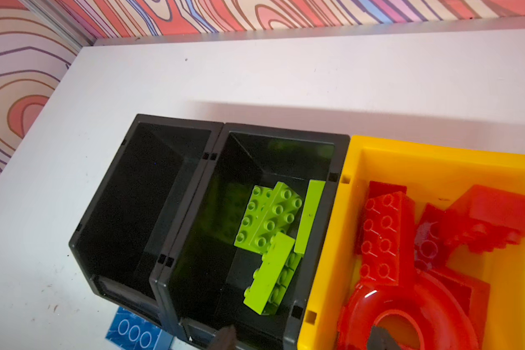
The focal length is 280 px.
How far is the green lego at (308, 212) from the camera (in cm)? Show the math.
True span ≈ 6.4 cm
Edge pixels: (298, 253), (317, 180)
Span in pixels = √((317 − 298)² + (253 − 180)²) = 75 px
Depth = focal length × true span / span in pixels = 280 × 6.4 / 75 = 23.9 cm
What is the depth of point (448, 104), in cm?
28.5
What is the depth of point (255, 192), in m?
0.297
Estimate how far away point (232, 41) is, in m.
0.439
